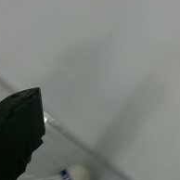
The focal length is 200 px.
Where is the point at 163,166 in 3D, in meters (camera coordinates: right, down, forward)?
(0.078, 0.081, 0.202)

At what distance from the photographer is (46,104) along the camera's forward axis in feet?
0.769

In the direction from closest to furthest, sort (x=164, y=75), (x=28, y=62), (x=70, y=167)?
(x=70, y=167)
(x=164, y=75)
(x=28, y=62)

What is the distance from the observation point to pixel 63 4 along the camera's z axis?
0.270 metres

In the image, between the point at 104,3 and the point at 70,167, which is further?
the point at 104,3

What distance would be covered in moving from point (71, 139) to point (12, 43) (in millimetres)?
136

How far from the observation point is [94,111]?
0.226m

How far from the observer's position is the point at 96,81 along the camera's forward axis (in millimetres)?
236

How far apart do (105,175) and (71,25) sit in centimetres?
18.1

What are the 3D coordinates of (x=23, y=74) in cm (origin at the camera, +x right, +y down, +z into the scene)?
(-7.4, -1.8, 24.7)

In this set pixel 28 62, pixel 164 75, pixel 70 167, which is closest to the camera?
pixel 70 167

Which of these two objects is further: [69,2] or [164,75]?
[69,2]

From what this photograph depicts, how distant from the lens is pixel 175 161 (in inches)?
7.97

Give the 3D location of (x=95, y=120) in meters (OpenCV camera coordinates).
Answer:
(0.006, 0.033, 0.224)

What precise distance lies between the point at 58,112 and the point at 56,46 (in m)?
0.081

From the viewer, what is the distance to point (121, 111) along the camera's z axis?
0.223m

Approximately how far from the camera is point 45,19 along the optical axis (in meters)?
0.265

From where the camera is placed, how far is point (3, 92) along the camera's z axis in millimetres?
243

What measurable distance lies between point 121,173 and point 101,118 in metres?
0.061

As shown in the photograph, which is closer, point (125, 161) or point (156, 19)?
point (125, 161)

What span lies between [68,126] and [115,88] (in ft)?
0.220

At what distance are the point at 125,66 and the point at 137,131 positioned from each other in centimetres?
7.8

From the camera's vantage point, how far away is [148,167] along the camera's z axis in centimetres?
20.4
